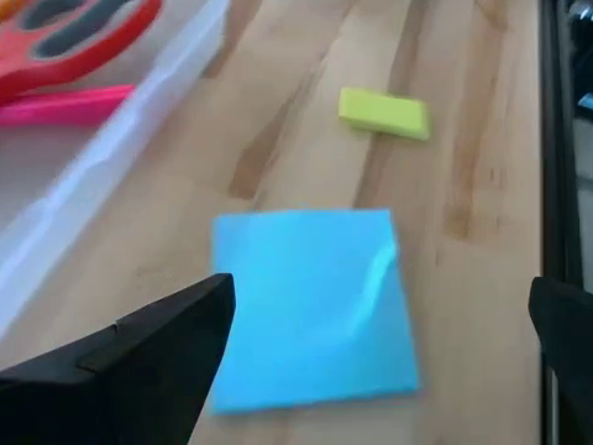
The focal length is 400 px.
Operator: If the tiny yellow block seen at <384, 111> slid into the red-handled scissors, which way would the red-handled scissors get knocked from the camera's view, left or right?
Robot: left
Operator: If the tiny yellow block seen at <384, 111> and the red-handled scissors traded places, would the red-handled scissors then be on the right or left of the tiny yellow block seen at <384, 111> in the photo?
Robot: right
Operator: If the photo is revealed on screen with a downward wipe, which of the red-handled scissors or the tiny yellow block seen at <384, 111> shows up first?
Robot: the red-handled scissors
